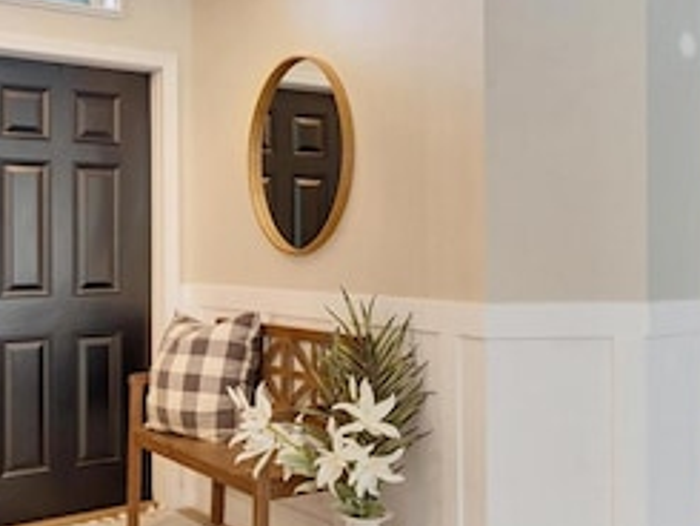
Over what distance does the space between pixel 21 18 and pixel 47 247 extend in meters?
0.98

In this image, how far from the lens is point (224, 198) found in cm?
439

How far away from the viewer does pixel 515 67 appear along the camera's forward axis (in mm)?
2866

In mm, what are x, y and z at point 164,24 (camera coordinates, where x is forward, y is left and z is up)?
(4622, 835, 1110)

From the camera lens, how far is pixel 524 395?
2.90 meters

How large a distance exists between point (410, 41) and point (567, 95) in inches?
24.6

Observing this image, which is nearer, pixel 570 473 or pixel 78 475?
pixel 570 473

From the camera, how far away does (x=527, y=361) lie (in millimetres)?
2892

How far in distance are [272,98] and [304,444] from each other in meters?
1.52

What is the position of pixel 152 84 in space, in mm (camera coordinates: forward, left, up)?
(4694, 897, 842)

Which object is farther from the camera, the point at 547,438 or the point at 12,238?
the point at 12,238

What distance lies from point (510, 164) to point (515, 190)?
80 mm

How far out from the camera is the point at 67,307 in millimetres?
4530

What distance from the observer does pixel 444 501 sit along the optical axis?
310 centimetres

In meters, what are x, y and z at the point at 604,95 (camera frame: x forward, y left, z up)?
(2.82, -0.77, 0.51)

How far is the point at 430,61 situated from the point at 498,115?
37 cm

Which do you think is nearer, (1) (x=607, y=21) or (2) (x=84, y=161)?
(1) (x=607, y=21)

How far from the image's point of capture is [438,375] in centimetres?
309

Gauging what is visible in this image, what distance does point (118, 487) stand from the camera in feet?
15.4

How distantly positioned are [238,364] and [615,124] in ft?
5.81

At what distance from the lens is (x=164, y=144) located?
183 inches
